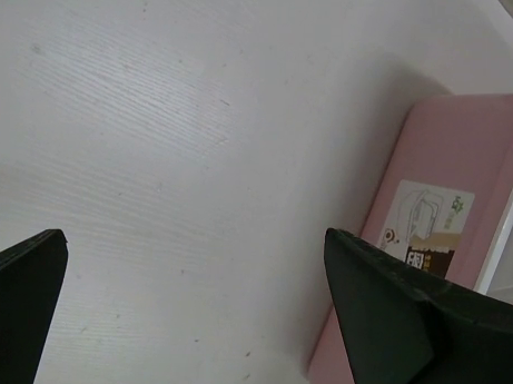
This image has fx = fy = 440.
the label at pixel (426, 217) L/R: Right.
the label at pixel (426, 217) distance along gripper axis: 6 inches.
